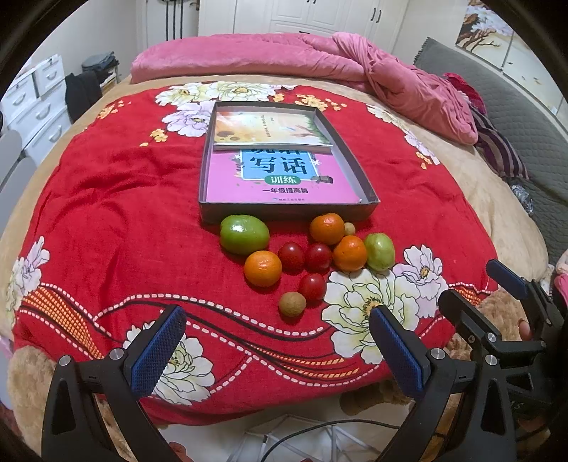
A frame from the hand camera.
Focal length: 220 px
### Tell me the width of the small brown round fruit at pixel [293, 302] in the real world. Measure in centimeters.
2.7 centimetres

### Ignore everything else; how wide is the green fruit at pixel [245, 235] (centimeters)?
5.1 centimetres

### How far does the small brown round fruit at pixel [293, 302] sit from the green fruit at pixel [245, 235] (centimeters)?
8.1 centimetres

